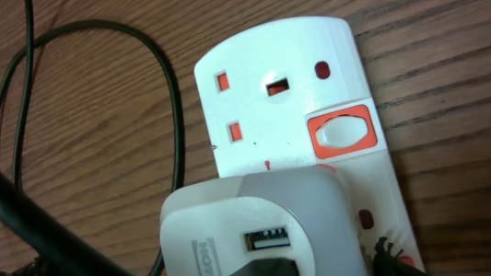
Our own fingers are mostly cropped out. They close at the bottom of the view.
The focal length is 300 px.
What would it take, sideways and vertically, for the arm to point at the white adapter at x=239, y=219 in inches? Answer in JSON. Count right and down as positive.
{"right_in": 0.2, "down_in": -0.7}
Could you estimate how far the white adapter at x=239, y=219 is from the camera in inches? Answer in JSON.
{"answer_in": 3.4}
